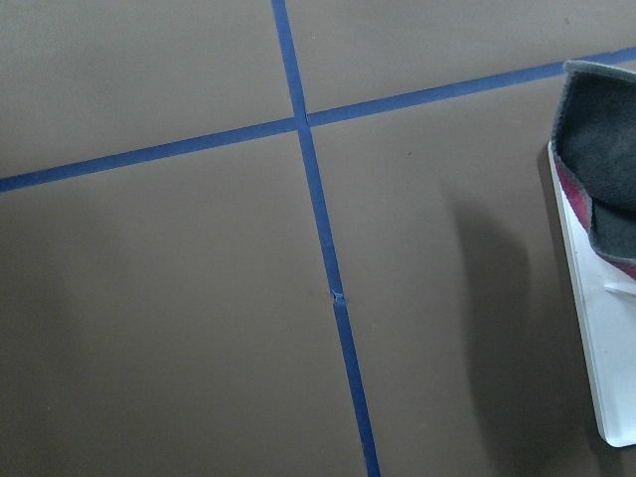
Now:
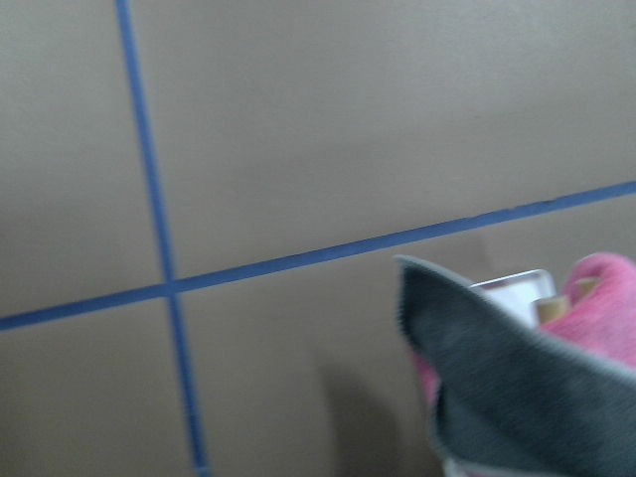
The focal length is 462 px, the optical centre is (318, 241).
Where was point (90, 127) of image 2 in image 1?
out of view
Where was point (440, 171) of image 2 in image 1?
[582, 0]
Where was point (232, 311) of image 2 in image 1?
[366, 146]
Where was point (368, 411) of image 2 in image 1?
[500, 245]
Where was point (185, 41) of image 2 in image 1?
out of view
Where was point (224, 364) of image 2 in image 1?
[359, 197]
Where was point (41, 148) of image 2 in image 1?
out of view
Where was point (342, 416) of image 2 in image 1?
[474, 250]
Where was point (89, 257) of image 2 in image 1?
[223, 90]
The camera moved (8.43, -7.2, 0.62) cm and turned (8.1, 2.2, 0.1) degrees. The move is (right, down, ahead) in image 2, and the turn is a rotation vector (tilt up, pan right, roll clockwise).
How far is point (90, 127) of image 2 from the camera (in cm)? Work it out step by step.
Same point in image 1: out of view, so can't triangulate
Depth ≈ 34.3 cm
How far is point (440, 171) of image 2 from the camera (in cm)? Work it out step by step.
Same point in image 1: (582, 0)
Lens distortion: small
Corrected for the turn = (582, 0) rotated by (-8.1, -2.2, -0.1) degrees = (544, 81)
Disparity in x = 544 - 440 = 104 px
Pixels from centre = 544 - 318 = 226 px
Depth = (focal length * move right - pixels from centre * move ahead) / disparity = (462 * 8.43 - 226 * 0.62) / 104 = (3894.66 - 140.12) / 104 = 3754.54 / 104 = 36.1 cm
